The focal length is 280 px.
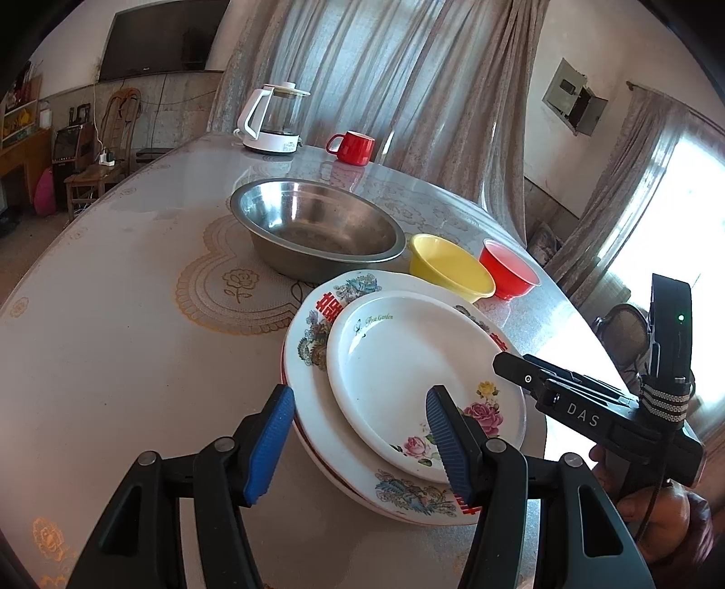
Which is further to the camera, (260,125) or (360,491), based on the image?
(260,125)

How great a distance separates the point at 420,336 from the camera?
222mm

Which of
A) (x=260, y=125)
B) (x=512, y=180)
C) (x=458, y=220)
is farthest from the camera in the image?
(x=512, y=180)

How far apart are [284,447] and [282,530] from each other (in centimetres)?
5.0

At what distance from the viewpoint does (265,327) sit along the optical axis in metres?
0.201

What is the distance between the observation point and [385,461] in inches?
4.68

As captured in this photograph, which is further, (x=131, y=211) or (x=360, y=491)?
(x=131, y=211)

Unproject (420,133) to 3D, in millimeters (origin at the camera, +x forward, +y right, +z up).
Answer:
(1551, 405, 1230)

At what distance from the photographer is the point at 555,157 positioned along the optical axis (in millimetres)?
1856

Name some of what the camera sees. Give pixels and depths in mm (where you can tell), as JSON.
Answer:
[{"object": "round table", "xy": [113, 317]}, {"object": "red bowl", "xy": [510, 270]}, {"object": "small white rose plate", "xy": [417, 381], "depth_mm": 195}, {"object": "red mug", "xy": [354, 147], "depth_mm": 635}, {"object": "steel bowl", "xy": [317, 227], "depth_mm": 306}, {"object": "yellow bowl", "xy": [453, 267], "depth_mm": 357}]

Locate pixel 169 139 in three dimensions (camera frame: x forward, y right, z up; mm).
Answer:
(1338, -1375, 1272)

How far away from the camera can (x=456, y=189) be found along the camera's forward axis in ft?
5.508

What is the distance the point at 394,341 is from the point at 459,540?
0.154 m

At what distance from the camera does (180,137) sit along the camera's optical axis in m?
1.360

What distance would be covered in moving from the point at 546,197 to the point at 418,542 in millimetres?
3063

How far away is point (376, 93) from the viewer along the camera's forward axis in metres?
1.366

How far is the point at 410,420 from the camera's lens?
16.8cm

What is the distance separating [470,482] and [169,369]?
17.5 cm
